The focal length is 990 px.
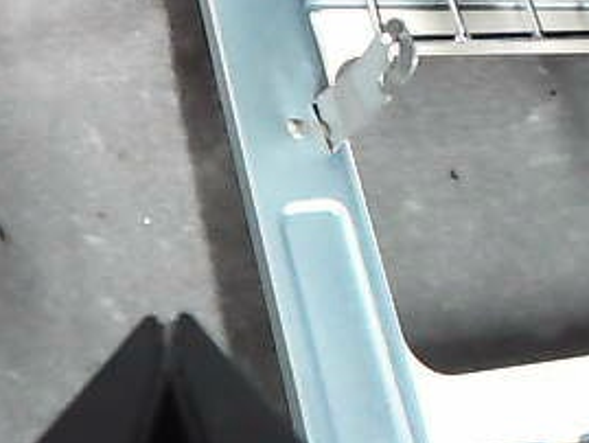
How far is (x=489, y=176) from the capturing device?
337mm

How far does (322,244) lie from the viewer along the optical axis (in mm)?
252

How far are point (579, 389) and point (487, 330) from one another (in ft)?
0.16

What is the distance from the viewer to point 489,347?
0.31 meters

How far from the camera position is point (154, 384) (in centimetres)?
10.4

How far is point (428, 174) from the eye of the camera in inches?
12.88

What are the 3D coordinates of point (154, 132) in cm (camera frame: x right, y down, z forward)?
(-4.1, -2.6, 29.0)

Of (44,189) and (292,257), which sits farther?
(44,189)

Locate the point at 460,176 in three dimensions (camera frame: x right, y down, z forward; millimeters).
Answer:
(53, -15, 332)

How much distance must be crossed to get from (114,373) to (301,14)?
0.620 feet

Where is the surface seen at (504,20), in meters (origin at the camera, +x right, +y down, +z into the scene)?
(0.066, -0.063, 0.318)

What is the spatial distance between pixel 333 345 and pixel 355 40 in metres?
0.09

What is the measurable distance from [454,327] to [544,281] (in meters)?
0.04

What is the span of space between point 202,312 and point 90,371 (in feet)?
0.12

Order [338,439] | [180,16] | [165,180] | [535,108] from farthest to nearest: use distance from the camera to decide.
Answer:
[535,108] → [180,16] → [165,180] → [338,439]

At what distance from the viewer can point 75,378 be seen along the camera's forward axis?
0.841ft

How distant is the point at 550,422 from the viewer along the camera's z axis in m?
0.26

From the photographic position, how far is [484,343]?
31.4 centimetres

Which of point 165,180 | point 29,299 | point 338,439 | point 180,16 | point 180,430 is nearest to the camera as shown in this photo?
point 180,430

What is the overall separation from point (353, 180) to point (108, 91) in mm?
79

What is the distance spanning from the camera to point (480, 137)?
342mm

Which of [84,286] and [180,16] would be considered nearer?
[84,286]

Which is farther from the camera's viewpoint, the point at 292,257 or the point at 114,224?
the point at 114,224
